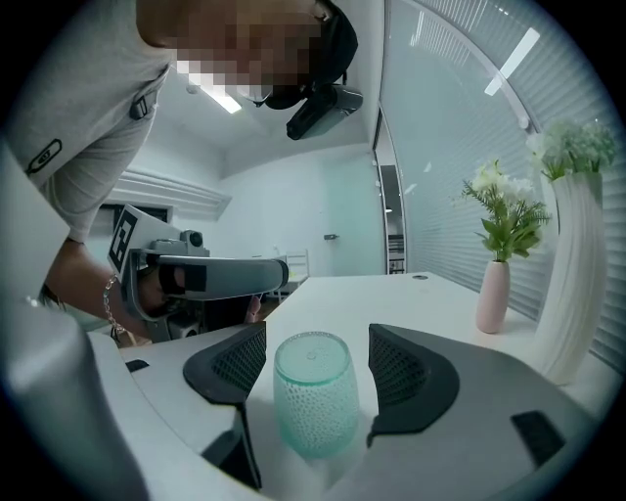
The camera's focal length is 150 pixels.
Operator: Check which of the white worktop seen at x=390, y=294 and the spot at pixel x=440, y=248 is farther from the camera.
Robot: the spot at pixel x=440, y=248
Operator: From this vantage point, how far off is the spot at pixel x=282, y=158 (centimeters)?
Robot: 243 centimeters
